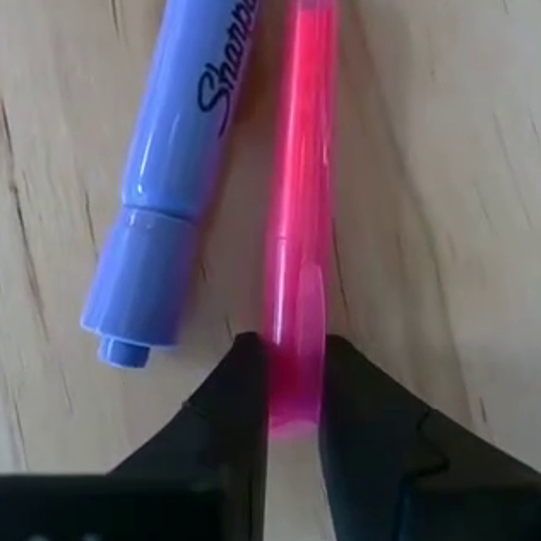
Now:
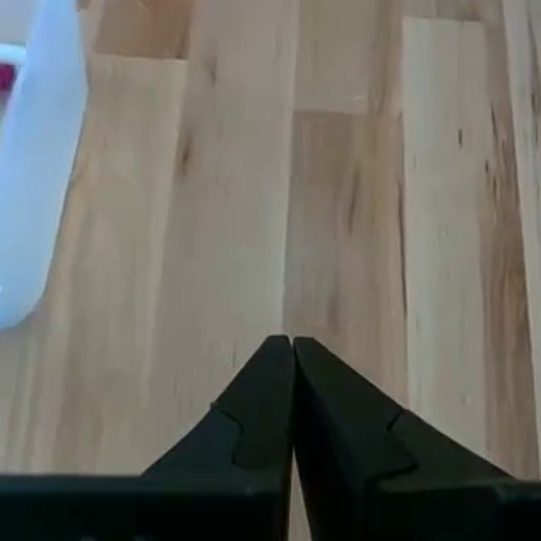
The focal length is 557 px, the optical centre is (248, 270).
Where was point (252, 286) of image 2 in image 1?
out of view
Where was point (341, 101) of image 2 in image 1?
out of view
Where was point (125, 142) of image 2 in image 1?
out of view
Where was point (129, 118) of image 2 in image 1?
out of view
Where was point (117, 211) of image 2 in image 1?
out of view
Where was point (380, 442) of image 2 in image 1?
on the gripper
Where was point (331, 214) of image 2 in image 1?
out of view
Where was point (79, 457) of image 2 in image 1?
out of view
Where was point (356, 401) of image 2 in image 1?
on the gripper
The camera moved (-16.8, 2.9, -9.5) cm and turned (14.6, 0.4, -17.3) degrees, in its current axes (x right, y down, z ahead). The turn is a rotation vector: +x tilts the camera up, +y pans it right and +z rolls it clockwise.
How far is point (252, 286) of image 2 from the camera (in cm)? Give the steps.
In image 1: out of view, so can't triangulate
Depth by eye ≈ 19.8 cm
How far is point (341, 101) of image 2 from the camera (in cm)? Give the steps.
In image 1: out of view, so can't triangulate
Depth by eye ≈ 22.1 cm
